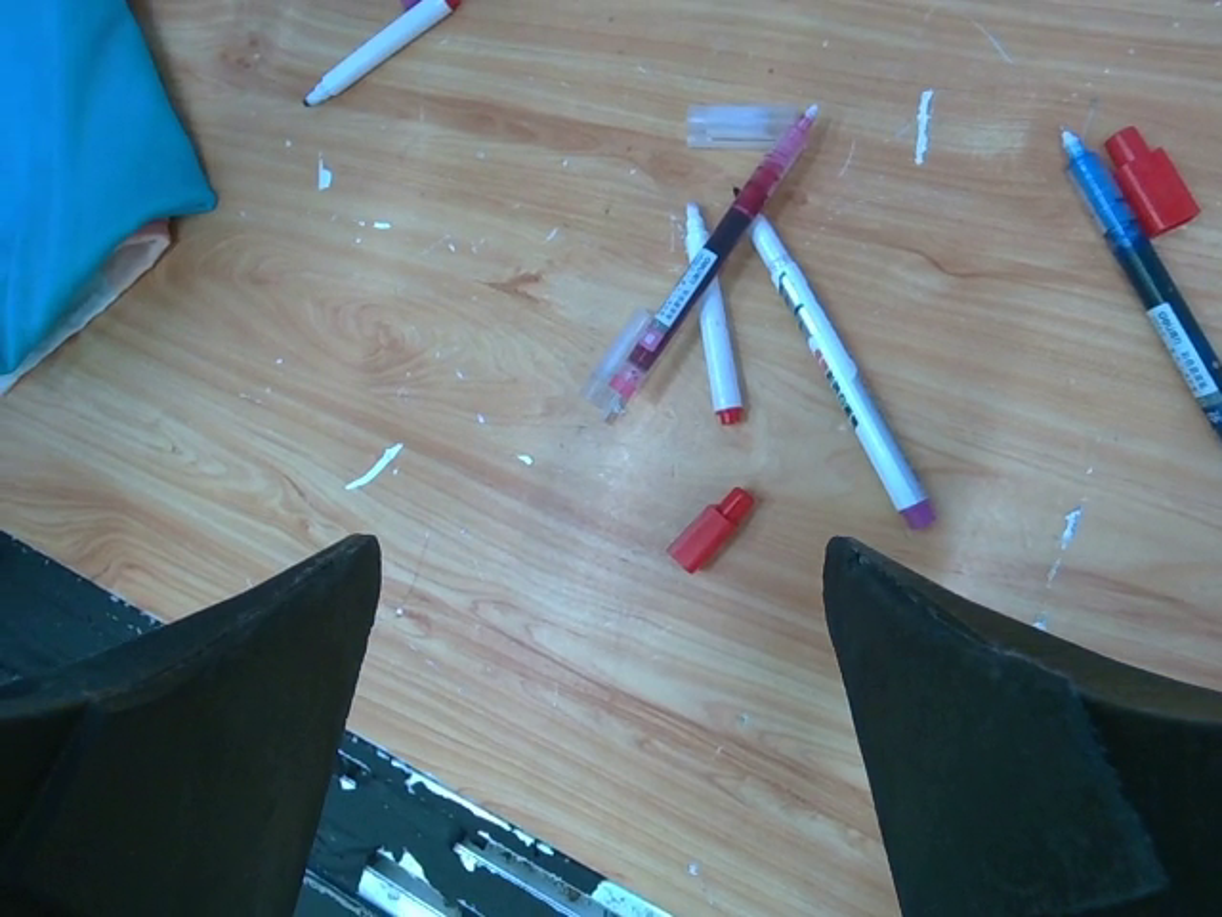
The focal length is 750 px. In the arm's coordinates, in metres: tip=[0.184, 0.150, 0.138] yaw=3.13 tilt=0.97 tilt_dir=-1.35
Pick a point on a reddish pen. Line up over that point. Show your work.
Reddish pen: at (621, 373)
Spot straight below the gripper: (692, 532)
Offset right in the picture ≈ -0.024 m
Offset up in the picture ≈ 0.057 m
Picture right, in the arm's axes = (cos(yaw), sin(yaw)) = (cos(3.13), sin(3.13)) = (-1.000, 0.012)
Picture up, in the arm's axes = (-sin(yaw), cos(yaw)) = (-0.012, -1.000)
Move = offset right · picture right + offset up · picture up = -0.024 · (-1.000, 0.012) + 0.057 · (-0.012, -1.000) = (0.023, -0.057) m
Target = tip + move = (0.184, 0.150) + (0.023, -0.057) = (0.207, 0.093) m
Distance to move = √(0.023² + (-0.057)²) = 0.061 m
Already lined up (within 0.02 m)? 0.061 ≥ 0.02, so no
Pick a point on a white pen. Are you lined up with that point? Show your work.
White pen: at (892, 469)
Spot straight below the gripper: (692, 532)
Offset right in the picture ≈ 0.067 m
Offset up in the picture ≈ 0.022 m
Picture right, in the arm's axes = (cos(yaw), sin(yaw)) = (cos(3.13), sin(3.13)) = (-1.000, 0.012)
Picture up, in the arm's axes = (-sin(yaw), cos(yaw)) = (-0.012, -1.000)
Move = offset right · picture right + offset up · picture up = 0.067 · (-1.000, 0.012) + 0.022 · (-0.012, -1.000) = (-0.067, -0.021) m
Target = tip + move = (0.184, 0.150) + (-0.067, -0.021) = (0.117, 0.129) m
Distance to move = √((-0.067)² + (-0.021)²) = 0.070 m
Lined up (within 0.02 m)? 0.070 ≥ 0.02, so no
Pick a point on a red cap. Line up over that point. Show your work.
Red cap: at (1148, 176)
Spot straight below the gripper: (692, 532)
Offset right in the picture ≈ 0.141 m
Offset up in the picture ≈ 0.109 m
Picture right, in the arm's axes = (cos(yaw), sin(yaw)) = (cos(3.13), sin(3.13)) = (-1.000, 0.012)
Picture up, in the arm's axes = (-sin(yaw), cos(yaw)) = (-0.012, -1.000)
Move = offset right · picture right + offset up · picture up = 0.141 · (-1.000, 0.012) + 0.109 · (-0.012, -1.000) = (-0.142, -0.107) m
Target = tip + move = (0.184, 0.150) + (-0.142, -0.107) = (0.042, 0.043) m
Distance to move = √((-0.142)² + (-0.107)²) = 0.178 m
Already lined up (within 0.02 m)? 0.178 ≥ 0.02, so no
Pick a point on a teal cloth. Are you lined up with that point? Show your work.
Teal cloth: at (100, 161)
Spot straight below the gripper: (692, 532)
Offset right in the picture ≈ -0.277 m
Offset up in the picture ≈ 0.169 m
Picture right, in the arm's axes = (cos(yaw), sin(yaw)) = (cos(3.13), sin(3.13)) = (-1.000, 0.012)
Picture up, in the arm's axes = (-sin(yaw), cos(yaw)) = (-0.012, -1.000)
Move = offset right · picture right + offset up · picture up = -0.277 · (-1.000, 0.012) + 0.169 · (-0.012, -1.000) = (0.275, -0.172) m
Target = tip + move = (0.184, 0.150) + (0.275, -0.172) = (0.459, -0.022) m
Distance to move = √(0.275² + (-0.172)²) = 0.324 m
Lined up (within 0.02 m)? 0.324 ≥ 0.02, so no
